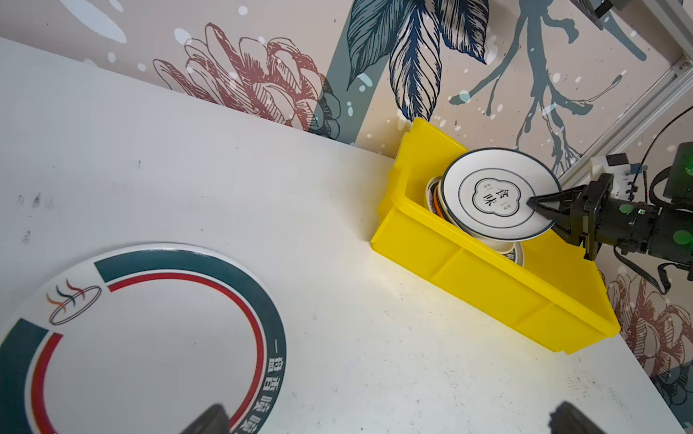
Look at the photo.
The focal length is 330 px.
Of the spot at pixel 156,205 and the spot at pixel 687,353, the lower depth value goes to the spot at pixel 156,205.
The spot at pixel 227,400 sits 267 mm from the camera.
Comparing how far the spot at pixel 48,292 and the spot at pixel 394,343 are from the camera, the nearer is the spot at pixel 48,292.
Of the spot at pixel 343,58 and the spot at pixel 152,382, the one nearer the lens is the spot at pixel 152,382.
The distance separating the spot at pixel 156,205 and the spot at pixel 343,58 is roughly 326 mm.
